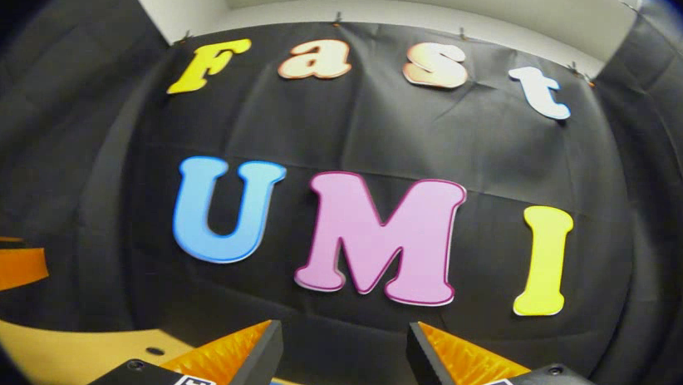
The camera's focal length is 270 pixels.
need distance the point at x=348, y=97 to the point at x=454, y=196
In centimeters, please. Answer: 42.8 centimeters
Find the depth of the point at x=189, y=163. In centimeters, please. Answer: 69.7 centimeters
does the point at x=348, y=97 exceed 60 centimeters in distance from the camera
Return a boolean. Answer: true
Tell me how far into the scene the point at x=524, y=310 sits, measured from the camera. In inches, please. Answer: 18.0 inches
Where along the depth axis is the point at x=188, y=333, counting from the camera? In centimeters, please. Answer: 56.5 centimeters
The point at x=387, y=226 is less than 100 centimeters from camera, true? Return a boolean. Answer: true
